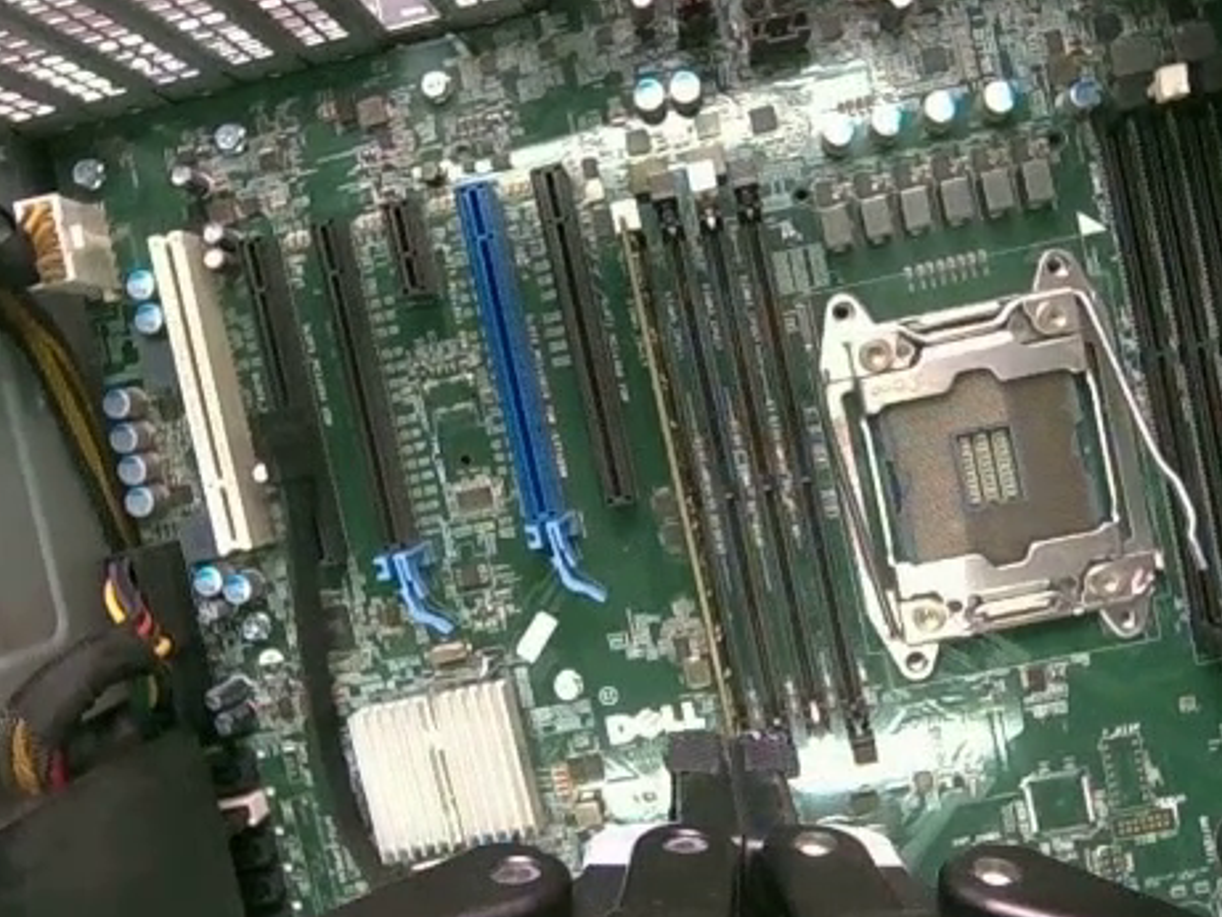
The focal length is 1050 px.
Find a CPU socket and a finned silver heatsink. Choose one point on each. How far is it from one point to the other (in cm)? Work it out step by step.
CPU socket: pixel (982, 425), depth ~ 27.2 cm
Finned silver heatsink: pixel (441, 756), depth ~ 28.1 cm
Difference in the image plane ~ 16.9 cm
Depth difference = 28.1 - 27.2 = 0.9 cm
Distance = sqrt(difference in the image plane**2 + depth difference**2) = sqrt(16.9**2 + 0.9**2) = 16.9 cm
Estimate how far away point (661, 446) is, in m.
0.28
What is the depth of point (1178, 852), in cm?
27.7
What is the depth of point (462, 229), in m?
0.28
